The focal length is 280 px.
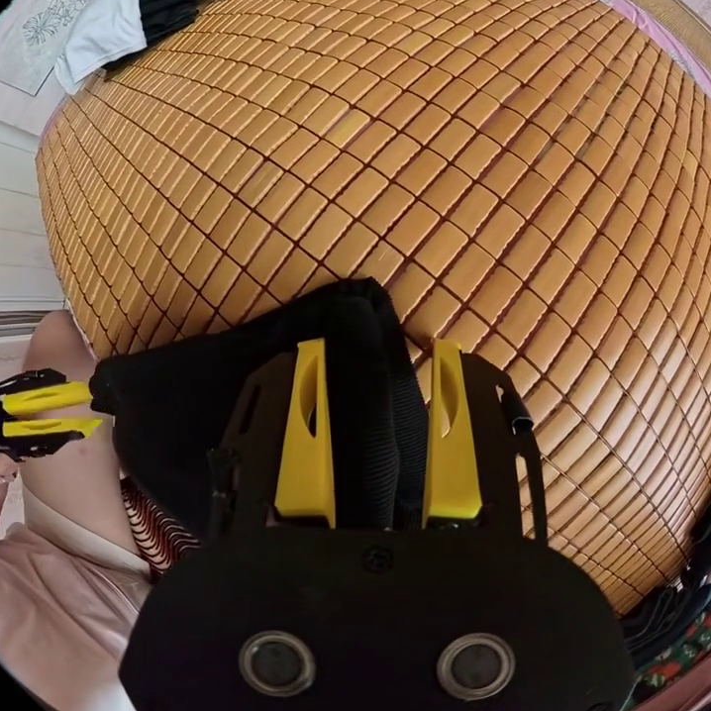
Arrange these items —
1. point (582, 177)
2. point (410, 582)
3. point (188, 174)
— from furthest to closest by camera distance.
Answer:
point (188, 174) > point (582, 177) > point (410, 582)

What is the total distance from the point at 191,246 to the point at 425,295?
0.226 m

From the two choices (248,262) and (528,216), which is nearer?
(528,216)

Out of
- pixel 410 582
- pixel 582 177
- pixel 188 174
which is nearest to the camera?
pixel 410 582

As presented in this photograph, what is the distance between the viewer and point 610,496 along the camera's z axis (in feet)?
0.593

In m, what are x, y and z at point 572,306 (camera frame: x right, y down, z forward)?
(0.174, -0.038, 0.179)

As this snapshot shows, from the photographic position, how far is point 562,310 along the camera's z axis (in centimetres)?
18.1

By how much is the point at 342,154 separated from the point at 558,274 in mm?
210

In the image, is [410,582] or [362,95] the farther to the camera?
[362,95]

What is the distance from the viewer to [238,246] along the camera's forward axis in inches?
8.93

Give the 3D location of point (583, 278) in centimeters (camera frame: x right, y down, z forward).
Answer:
(18.7, -6.2, 17.4)

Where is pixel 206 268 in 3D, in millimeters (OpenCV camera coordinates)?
(-141, -79, 235)

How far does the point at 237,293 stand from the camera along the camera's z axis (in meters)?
0.232

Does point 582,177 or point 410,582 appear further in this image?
point 582,177

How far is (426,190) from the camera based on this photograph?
0.646 feet

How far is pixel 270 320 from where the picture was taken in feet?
0.719

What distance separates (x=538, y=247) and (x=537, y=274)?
24 millimetres

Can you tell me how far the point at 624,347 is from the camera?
0.170 m

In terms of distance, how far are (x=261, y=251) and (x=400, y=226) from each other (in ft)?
0.390

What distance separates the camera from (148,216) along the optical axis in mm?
246

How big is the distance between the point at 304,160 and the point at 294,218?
0.188ft

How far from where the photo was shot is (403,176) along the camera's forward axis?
0.199 m

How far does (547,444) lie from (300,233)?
0.891ft
